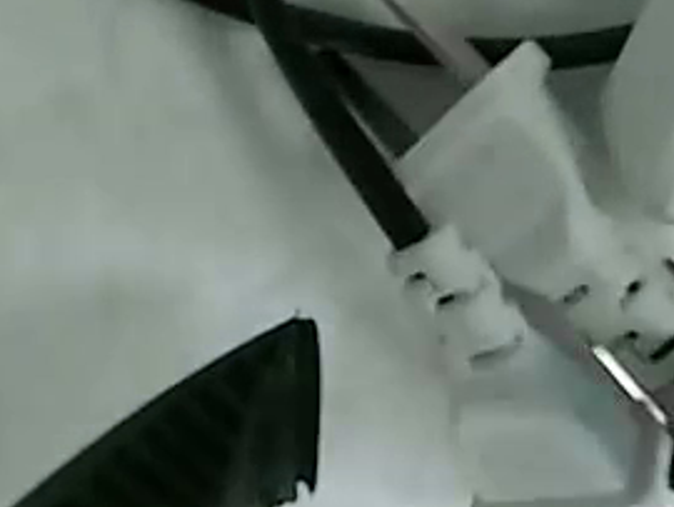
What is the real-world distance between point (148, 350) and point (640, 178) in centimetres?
6.5

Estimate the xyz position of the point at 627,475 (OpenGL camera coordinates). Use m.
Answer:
(0.033, -0.025, -0.126)

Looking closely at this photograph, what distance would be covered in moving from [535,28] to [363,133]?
26 millimetres

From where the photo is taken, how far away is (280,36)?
0.415ft

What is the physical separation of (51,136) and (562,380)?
0.222 feet

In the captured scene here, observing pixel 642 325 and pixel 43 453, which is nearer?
pixel 642 325

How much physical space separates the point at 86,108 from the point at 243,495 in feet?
0.176

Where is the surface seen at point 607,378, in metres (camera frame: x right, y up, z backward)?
(0.031, -0.014, -0.127)

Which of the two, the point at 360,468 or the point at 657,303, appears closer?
the point at 657,303

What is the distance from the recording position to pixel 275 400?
0.397ft

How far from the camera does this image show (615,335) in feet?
0.411

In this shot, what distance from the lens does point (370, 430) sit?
14.5 centimetres

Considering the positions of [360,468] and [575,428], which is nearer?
[575,428]

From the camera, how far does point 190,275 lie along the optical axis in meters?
0.141

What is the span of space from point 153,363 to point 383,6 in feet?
0.173

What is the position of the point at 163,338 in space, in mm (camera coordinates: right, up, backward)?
(-22, -11, -143)

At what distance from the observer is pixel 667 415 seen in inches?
5.08

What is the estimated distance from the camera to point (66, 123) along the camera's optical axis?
0.138 metres

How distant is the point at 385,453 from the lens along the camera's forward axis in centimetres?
14.5

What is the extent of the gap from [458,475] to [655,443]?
28mm

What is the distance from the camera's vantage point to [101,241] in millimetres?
141
